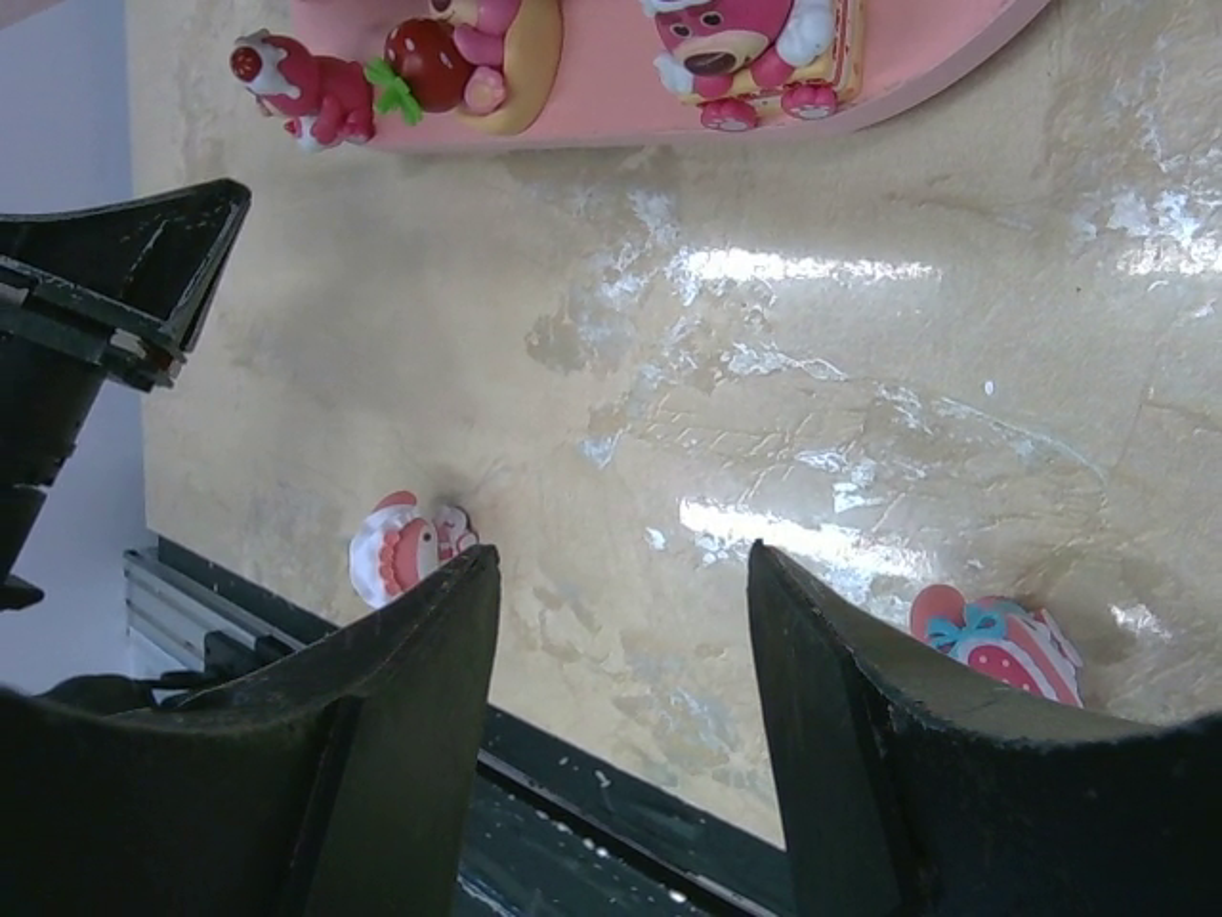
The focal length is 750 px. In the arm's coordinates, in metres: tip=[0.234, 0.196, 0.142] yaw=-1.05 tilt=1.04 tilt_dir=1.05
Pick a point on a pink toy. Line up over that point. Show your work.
Pink toy: at (325, 94)
Spot straight below the gripper: (878, 511)
Gap right in the picture ≈ -0.232 m
Gap up in the picture ≈ 0.181 m
Picture right, in the arm's axes = (cos(yaw), sin(yaw)) = (cos(-1.05), sin(-1.05)) = (0.498, -0.867)
Picture up, in the arm's axes = (-sin(yaw), cos(yaw)) = (0.867, 0.498)
Move = gap right · picture right + gap up · picture up = -0.232 · (0.498, -0.867) + 0.181 · (0.867, 0.498) = (0.041, 0.291) m
Goal = tip + move = (0.234, 0.196) + (0.041, 0.291) = (0.275, 0.487) m
Distance to move = √(0.041² + 0.291²) = 0.294 m
Lined up before moving (within 0.02 m)? 0.294 ≥ 0.02, so no
